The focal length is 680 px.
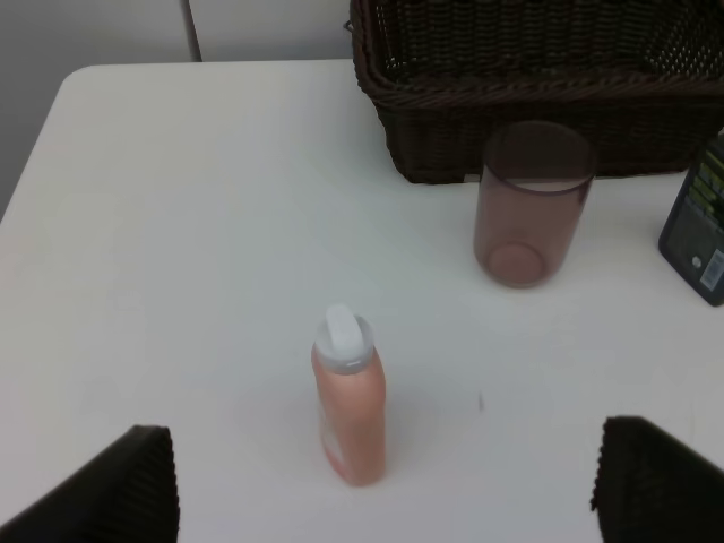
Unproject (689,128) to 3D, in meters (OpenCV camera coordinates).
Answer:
(0.228, -0.104, 0.491)

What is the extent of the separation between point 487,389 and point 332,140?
10.36 inches

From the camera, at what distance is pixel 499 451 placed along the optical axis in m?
0.395

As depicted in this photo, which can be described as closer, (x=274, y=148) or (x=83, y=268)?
(x=83, y=268)

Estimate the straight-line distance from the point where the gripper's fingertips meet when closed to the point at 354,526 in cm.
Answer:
26.6

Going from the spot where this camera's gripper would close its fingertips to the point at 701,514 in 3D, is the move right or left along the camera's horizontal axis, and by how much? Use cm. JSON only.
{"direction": "right", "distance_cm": 4.0}

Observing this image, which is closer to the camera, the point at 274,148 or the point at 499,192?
the point at 499,192

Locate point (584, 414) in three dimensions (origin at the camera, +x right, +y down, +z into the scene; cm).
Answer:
(12.8, 8.3, 40.9)

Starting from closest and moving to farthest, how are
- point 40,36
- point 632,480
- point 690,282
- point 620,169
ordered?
point 632,480
point 690,282
point 620,169
point 40,36

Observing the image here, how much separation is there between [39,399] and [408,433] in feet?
0.740

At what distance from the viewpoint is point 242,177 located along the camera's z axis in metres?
0.551

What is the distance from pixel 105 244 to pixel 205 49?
0.264 metres

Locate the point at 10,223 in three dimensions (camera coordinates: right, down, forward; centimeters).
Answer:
(-26.8, -3.9, 51.9)

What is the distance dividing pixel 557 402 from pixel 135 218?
331mm

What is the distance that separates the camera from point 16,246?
0.504m

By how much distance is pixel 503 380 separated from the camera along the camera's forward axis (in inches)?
16.76

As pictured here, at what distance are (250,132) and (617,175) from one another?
302 millimetres

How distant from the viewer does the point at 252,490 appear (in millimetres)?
383

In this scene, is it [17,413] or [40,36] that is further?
[40,36]

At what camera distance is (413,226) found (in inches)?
20.20

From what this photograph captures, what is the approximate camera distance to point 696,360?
432 millimetres

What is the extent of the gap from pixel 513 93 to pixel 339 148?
0.547ft

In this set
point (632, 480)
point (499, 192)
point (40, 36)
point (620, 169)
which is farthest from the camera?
point (40, 36)

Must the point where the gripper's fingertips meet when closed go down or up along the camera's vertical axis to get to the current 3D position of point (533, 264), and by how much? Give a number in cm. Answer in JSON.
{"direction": "up", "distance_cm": 3.7}

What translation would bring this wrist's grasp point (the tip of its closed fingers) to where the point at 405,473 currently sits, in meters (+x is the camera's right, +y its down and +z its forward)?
(0.018, 0.081, 0.264)

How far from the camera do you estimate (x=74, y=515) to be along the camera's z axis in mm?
89

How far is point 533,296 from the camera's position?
18.43 inches
